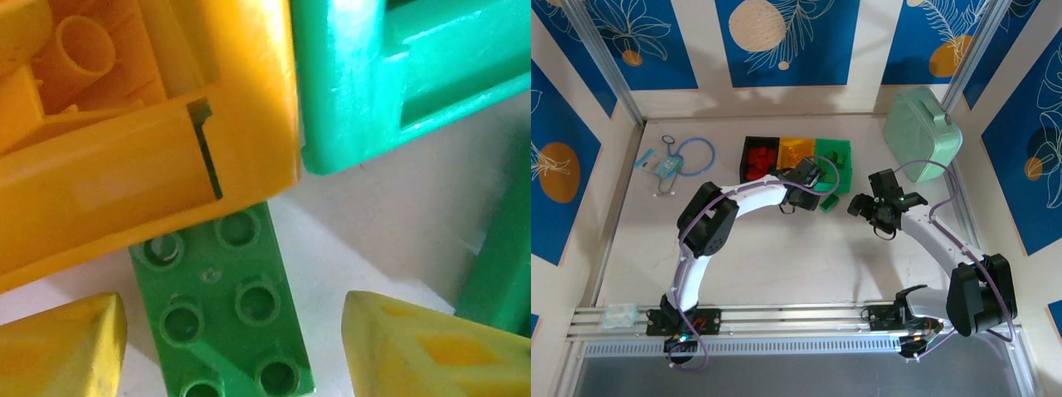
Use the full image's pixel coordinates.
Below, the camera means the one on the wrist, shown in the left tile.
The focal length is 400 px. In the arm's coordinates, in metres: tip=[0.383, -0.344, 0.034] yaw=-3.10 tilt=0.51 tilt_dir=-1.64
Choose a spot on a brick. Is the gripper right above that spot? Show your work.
Brick: at (227, 312)
Going straight down, the gripper lands at: (233, 312)
Error right in the picture ≈ -0.002 m
Error up in the picture ≈ 0.003 m
Picture right, in the arm's axes = (cos(yaw), sin(yaw)) = (cos(-3.10), sin(-3.10)) = (-0.999, -0.042)
Picture up, in the arm's axes = (-sin(yaw), cos(yaw)) = (0.042, -0.999)
Move = error right * picture right + error up * picture up = -0.002 * (-0.999, -0.042) + 0.003 * (0.042, -0.999) = (0.002, -0.003) m
Target = tip + move = (0.383, -0.344) + (0.002, -0.003) = (0.385, -0.347) m
Distance to move = sqrt(0.002^2 + (-0.003)^2) = 0.004 m
Lined up (within 0.02 m)? 0.004 < 0.02, so yes
